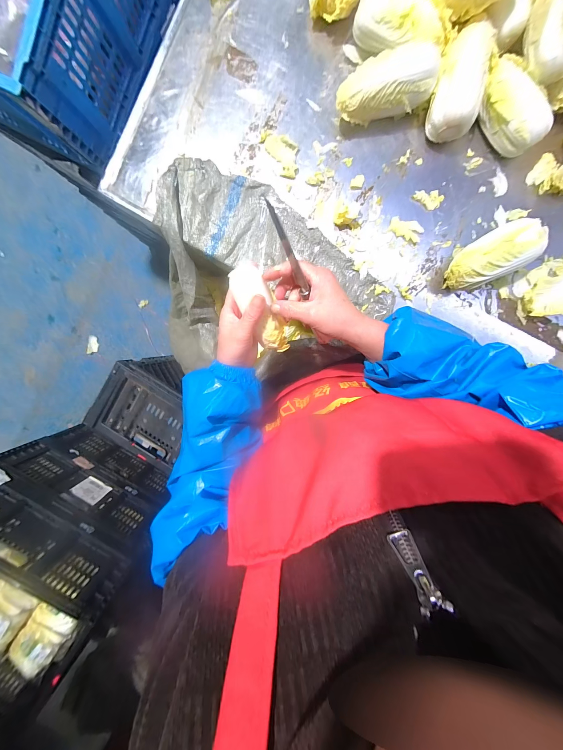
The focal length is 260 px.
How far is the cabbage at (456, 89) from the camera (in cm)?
41.6
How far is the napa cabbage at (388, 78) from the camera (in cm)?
41.7
